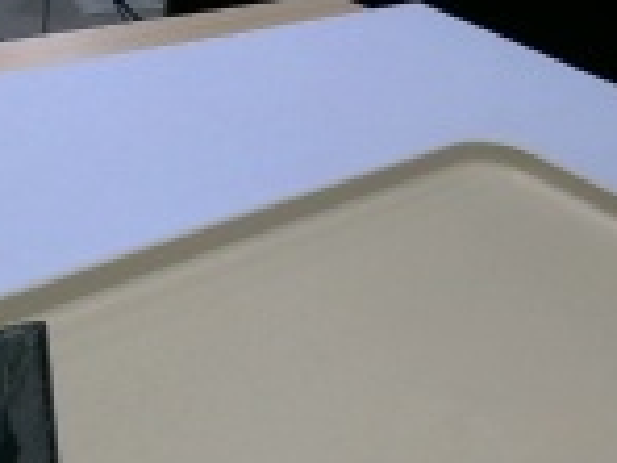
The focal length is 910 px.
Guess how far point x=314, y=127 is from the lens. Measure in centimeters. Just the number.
50.6
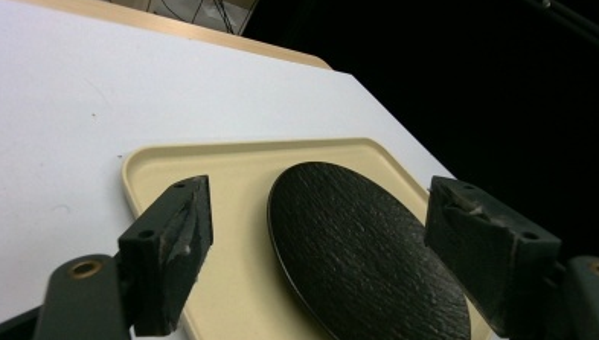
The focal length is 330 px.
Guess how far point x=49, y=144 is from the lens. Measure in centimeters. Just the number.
21.6
